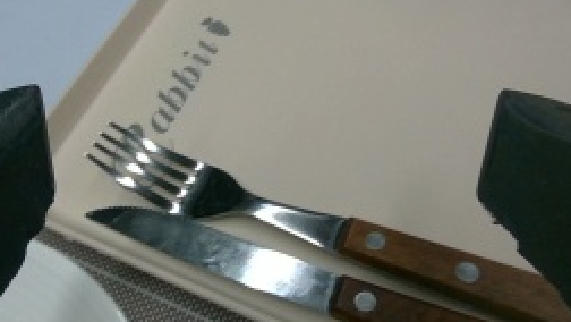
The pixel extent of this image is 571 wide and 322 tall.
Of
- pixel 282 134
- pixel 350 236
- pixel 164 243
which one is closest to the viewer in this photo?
pixel 350 236

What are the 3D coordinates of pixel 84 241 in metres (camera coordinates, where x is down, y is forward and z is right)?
(0.030, 0.179, -0.075)

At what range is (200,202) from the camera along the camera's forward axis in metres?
0.189

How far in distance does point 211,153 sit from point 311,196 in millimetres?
48

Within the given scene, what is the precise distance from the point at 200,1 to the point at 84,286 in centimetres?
17.3

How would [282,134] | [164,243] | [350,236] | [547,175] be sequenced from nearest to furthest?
[547,175] → [350,236] → [164,243] → [282,134]

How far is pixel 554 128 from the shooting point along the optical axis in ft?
0.274

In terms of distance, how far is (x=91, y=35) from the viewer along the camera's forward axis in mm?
273

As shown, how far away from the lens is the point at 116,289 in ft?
0.595

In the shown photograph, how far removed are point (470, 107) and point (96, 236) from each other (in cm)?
15.2

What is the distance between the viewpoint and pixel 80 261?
191 mm

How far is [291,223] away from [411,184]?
0.145ft

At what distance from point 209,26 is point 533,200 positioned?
0.197 m

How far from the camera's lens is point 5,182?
0.074 meters

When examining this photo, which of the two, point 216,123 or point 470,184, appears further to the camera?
point 216,123

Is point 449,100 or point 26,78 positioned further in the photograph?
point 26,78

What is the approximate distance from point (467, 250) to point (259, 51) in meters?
0.126

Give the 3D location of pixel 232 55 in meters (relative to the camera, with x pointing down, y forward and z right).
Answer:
(-0.051, 0.234, -0.026)

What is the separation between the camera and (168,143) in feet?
0.694

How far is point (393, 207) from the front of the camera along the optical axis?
17.5 cm

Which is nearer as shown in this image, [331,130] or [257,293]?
[257,293]

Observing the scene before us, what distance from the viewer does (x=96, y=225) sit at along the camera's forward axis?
0.194 m

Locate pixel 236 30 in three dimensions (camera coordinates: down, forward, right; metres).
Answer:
(-0.066, 0.243, -0.025)
